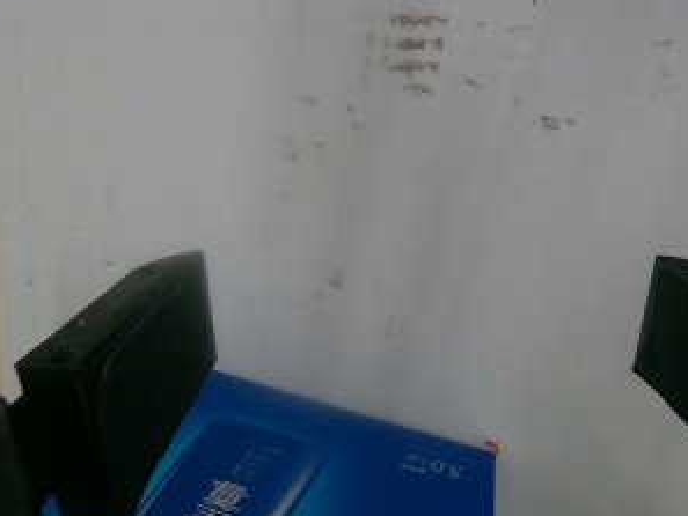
How far would I have to move to get from the spot at 594,82 to the spot at 318,401 in a straight line, in centimetres?
=> 23.6 centimeters.
How far do you reckon the blue box seen at 348,477 is from the spot at 568,440, in centimetres?
=> 12.8 centimeters.
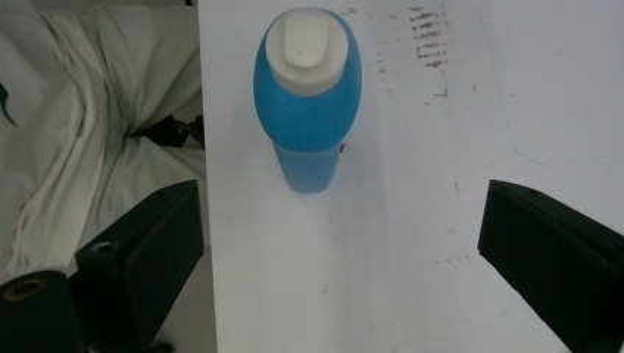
How far would I have to move to get from the spot at 302,136 to the blue bottle seen at 309,103 in a straight line, in centimetres?
=> 1.7 centimeters.
How far do you reckon the spot at 386,56 is from the spot at 476,162, in centimetres?
=> 13.9 centimeters.
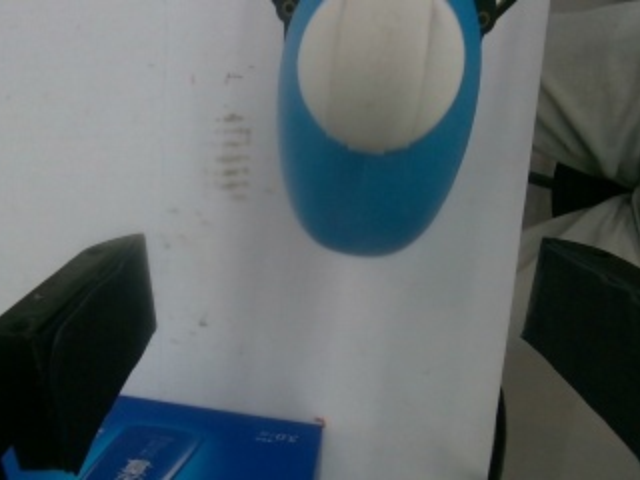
How far would I have to move to get from the cap seen at 383,69 to the spot at 319,127 in a straight line, in centimetres?
=> 1.8 centimeters.
How far do you reckon the spot at 27,247 is from the spot at 519,31, in centimetres?
=> 45.9 centimeters.
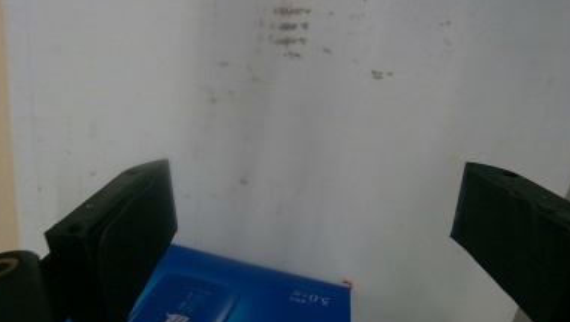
How far would I have to move to get from the spot at 123,103 to the blue carton seen at 251,304 in a straight line, in centimetres?
=> 21.0 centimeters.
How far do you reckon the spot at 145,29 is from the spot at 366,197, in centimetres?
=> 23.7 centimeters.
